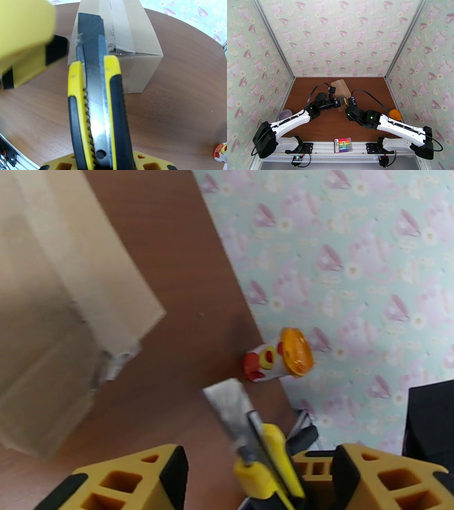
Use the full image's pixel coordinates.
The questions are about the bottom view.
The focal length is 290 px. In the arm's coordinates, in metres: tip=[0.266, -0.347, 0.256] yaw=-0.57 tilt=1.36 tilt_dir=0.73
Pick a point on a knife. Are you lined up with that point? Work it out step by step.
Knife: at (260, 453)
Where the gripper would land, going straight down: (65, 466)
Offset right in the picture ~ 0.018 m
Offset up in the picture ~ 0.008 m
Picture right, in the arm's axes = (cos(yaw), sin(yaw)) = (cos(-0.57), sin(-0.57)) = (0.842, -0.540)
Picture up, in the arm's axes = (-sin(yaw), cos(yaw)) = (0.540, 0.842)
Move = offset right * picture right + offset up * picture up = 0.018 * (0.842, -0.540) + 0.008 * (0.540, 0.842) = (0.019, -0.003) m
Goal = tip + move = (0.266, -0.347) + (0.019, -0.003) = (0.285, -0.350) m
Distance to move = sqrt(0.019**2 + (-0.003)**2) = 0.019 m
Lined up (within 0.02 m)? 0.019 < 0.02, so yes
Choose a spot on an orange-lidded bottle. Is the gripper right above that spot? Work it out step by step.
Orange-lidded bottle: at (278, 356)
Where the gripper would land, going straight down: (65, 466)
Offset right in the picture ~ 0.269 m
Offset up in the picture ~ 0.262 m
Picture right, in the arm's axes = (cos(yaw), sin(yaw)) = (cos(-0.57), sin(-0.57)) = (0.842, -0.540)
Picture up, in the arm's axes = (-sin(yaw), cos(yaw)) = (0.540, 0.842)
Move = offset right * picture right + offset up * picture up = 0.269 * (0.842, -0.540) + 0.262 * (0.540, 0.842) = (0.368, 0.075) m
Goal = tip + move = (0.266, -0.347) + (0.368, 0.075) = (0.634, -0.272) m
Distance to move = sqrt(0.368**2 + 0.075**2) = 0.376 m
Lined up (within 0.02 m)? 0.376 >= 0.02, so no
